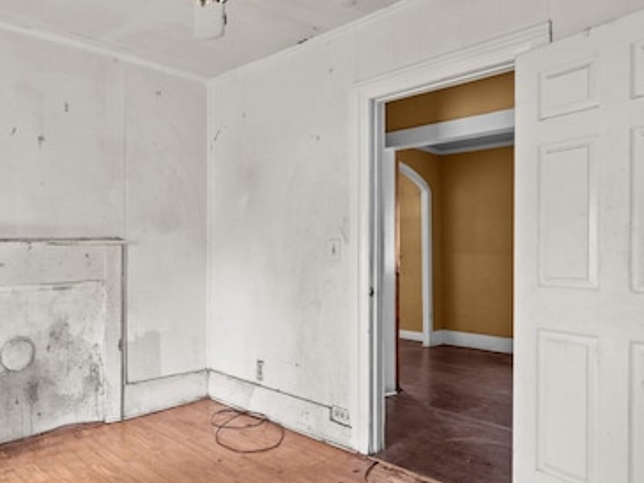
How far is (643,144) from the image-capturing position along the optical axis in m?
2.36

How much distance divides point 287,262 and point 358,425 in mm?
1192

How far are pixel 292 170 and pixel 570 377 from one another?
2130mm

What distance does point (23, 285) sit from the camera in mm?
3220

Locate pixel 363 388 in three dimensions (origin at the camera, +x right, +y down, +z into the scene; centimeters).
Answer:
(23, 91, 344)

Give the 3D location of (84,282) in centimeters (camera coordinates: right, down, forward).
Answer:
(-167, 28, 355)

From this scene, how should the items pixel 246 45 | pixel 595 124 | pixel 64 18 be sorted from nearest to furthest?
pixel 595 124 < pixel 64 18 < pixel 246 45

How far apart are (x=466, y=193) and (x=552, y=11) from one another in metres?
4.79

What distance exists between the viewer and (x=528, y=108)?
270cm

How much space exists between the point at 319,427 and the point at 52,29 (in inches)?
126

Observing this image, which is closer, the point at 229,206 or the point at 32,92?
the point at 32,92

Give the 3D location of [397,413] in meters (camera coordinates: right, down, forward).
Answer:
(0.55, 1.33, 4.34)

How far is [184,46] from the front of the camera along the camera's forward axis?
3.75 m

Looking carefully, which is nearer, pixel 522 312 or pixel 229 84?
pixel 522 312

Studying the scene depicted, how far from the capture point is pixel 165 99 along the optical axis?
4.14 m

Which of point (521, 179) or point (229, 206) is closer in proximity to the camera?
point (521, 179)

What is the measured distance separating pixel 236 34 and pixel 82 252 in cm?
182

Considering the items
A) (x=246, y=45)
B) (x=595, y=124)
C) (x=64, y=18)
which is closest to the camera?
(x=595, y=124)

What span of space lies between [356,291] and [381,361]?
474 millimetres

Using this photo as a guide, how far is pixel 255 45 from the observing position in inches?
149

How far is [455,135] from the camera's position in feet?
15.6

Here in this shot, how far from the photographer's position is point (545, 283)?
104 inches

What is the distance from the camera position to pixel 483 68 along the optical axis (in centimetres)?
302
